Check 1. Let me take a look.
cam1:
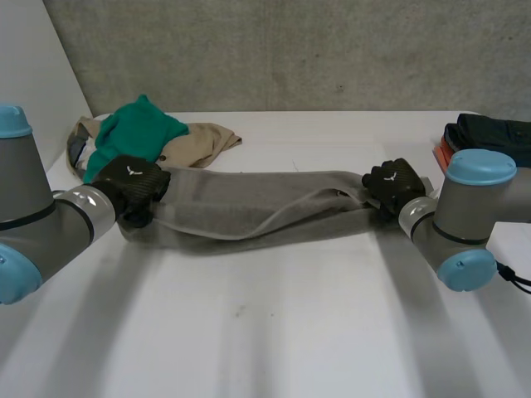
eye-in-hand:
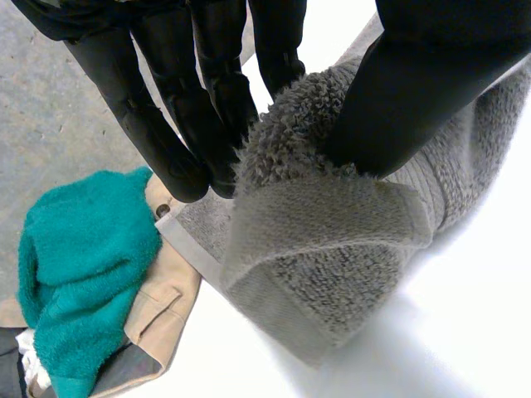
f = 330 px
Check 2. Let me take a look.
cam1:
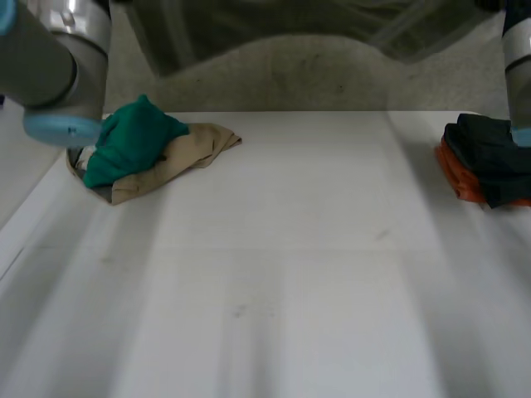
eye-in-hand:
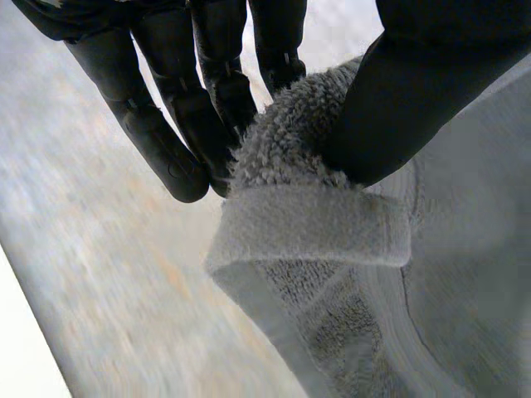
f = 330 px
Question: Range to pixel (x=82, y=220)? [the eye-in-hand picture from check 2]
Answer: around 54.1 cm

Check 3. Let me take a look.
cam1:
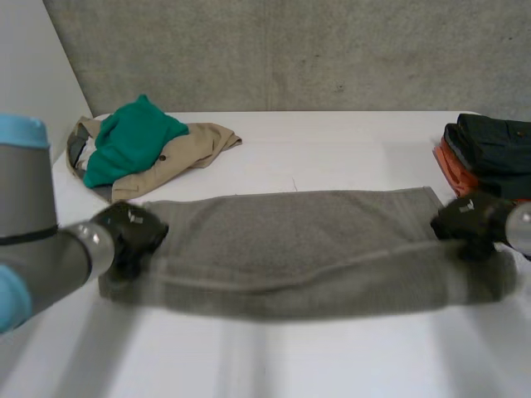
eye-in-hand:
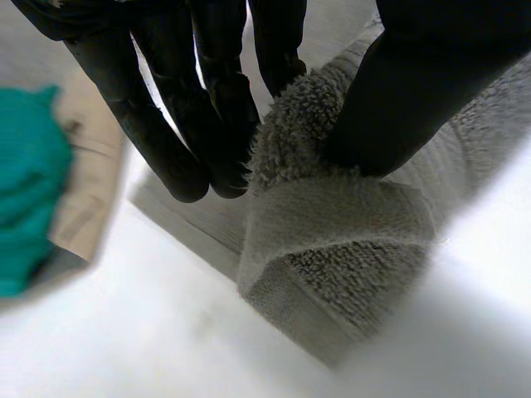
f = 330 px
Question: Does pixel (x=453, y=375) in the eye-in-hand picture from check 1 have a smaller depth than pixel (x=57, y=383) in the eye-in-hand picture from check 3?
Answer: yes

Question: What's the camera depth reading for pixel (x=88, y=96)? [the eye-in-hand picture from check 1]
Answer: around 55.1 cm

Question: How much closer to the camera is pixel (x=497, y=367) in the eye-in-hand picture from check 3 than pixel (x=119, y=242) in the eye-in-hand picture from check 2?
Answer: 35.7 cm

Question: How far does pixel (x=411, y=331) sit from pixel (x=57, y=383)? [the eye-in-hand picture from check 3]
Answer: around 29.1 cm

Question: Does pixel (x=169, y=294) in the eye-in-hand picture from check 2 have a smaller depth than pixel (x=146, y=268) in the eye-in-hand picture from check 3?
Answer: no

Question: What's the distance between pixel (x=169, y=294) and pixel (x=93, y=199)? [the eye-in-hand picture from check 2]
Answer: around 20.8 cm

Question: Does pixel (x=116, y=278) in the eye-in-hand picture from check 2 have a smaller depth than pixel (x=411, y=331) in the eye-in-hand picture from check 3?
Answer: no

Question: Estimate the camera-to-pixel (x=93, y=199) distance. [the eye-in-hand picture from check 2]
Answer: around 54.6 cm

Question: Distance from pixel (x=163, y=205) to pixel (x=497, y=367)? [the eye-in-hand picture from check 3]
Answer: around 26.7 cm

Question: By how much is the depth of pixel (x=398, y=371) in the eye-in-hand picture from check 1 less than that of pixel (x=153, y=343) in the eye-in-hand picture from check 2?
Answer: 32.7 cm

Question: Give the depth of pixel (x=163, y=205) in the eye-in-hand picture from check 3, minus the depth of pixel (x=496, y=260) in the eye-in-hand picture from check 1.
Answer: 12.4 cm

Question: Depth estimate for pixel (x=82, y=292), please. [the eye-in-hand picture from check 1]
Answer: around 30.7 cm

